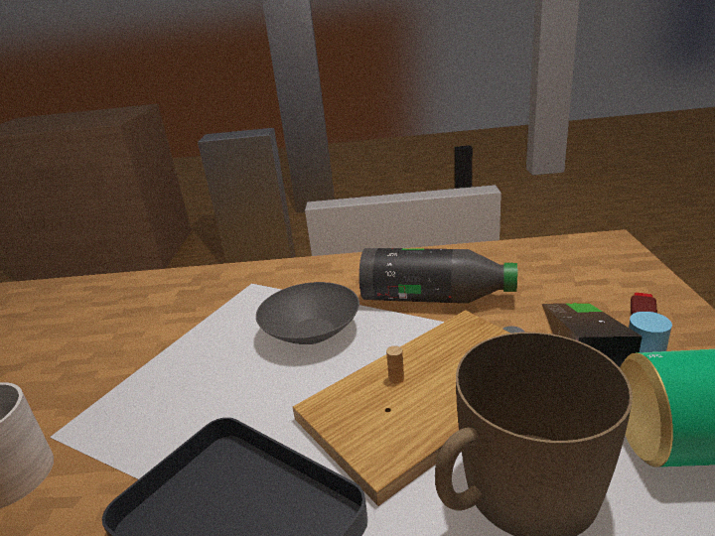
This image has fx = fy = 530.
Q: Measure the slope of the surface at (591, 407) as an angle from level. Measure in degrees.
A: 86
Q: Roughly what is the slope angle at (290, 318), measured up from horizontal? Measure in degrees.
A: 38
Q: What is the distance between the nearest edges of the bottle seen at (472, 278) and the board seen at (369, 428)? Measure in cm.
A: 1.7
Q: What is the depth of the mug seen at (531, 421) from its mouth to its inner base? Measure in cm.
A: 8.6
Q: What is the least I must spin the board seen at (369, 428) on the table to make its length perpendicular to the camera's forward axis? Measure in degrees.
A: 37
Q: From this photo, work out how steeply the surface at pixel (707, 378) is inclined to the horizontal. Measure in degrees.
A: 20
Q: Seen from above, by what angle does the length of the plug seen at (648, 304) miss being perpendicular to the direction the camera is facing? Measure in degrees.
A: 66
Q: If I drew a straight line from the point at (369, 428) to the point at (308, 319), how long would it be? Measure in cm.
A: 18.7
